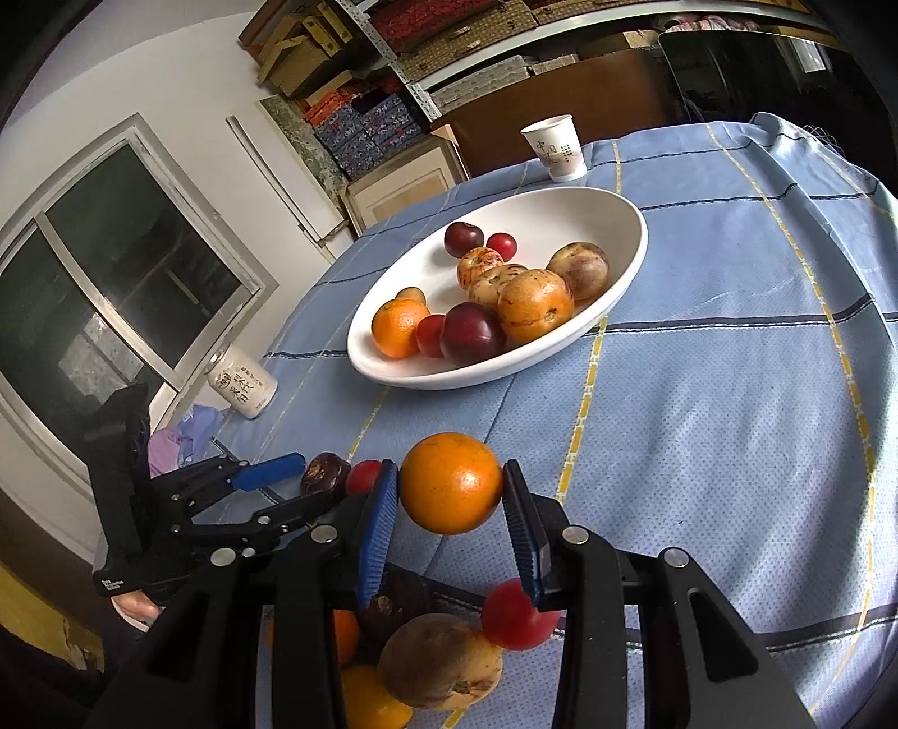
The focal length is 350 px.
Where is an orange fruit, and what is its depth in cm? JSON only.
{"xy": [450, 476], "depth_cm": 10.3}
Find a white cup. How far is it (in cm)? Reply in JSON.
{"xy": [553, 140], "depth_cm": 34.1}
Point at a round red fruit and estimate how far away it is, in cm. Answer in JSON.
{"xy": [512, 623], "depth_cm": 9.8}
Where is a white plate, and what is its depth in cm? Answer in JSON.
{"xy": [544, 221], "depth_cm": 30.5}
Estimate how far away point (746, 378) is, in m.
0.126
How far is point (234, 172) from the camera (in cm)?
107.2
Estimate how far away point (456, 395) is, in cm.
22.9
